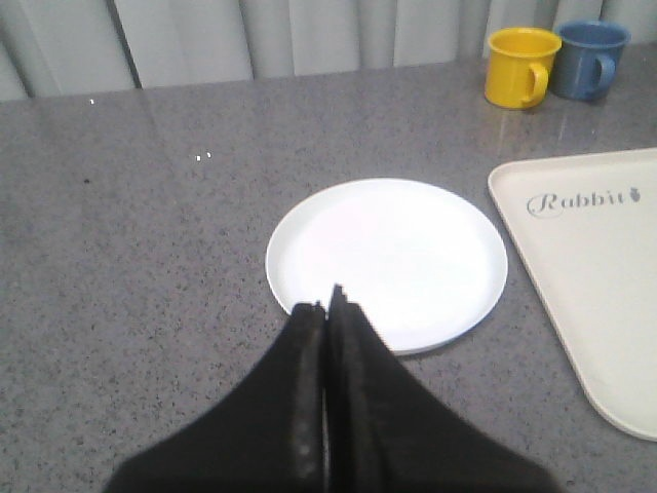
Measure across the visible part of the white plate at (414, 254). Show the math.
True size: about 18.5 cm
Edges: (281, 219), (497, 299)
Size in the image = sqrt((497 - 281)^2 + (299 - 219)^2) = 230 px
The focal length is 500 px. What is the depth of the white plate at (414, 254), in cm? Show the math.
Distance from the camera = focal length * true size / size in the image = 500 * 18.5 / 230 = 40.2 cm
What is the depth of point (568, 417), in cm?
30.6
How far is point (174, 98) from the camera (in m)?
0.668
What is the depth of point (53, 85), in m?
0.690
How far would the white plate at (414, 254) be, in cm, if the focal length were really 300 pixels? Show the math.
Distance from the camera = focal length * true size / size in the image = 300 * 18.5 / 230 = 24.1 cm
